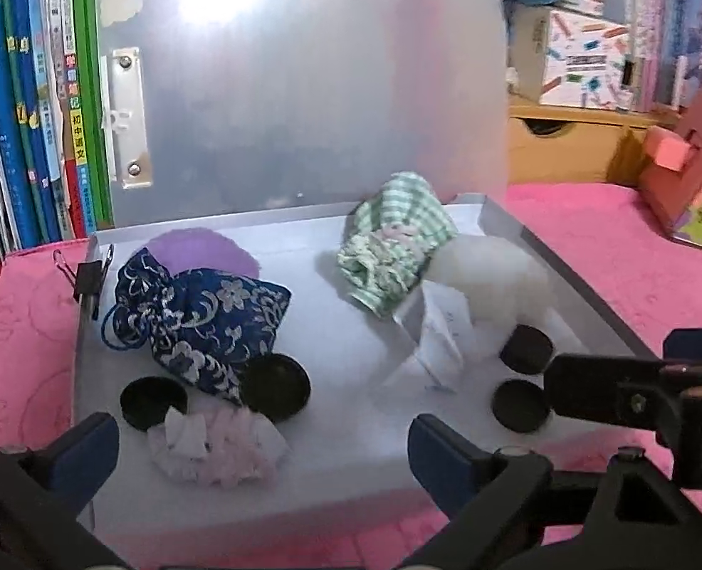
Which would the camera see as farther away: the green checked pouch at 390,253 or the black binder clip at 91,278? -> Farther: the green checked pouch
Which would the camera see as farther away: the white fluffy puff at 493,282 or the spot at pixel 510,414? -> Farther: the white fluffy puff at 493,282
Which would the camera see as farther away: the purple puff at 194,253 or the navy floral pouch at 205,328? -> Farther: the purple puff
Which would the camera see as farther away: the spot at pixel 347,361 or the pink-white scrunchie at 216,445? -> Farther: the spot at pixel 347,361
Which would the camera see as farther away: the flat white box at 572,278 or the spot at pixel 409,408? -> Farther: the flat white box at 572,278
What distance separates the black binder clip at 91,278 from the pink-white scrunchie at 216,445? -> Around 13.0 cm.
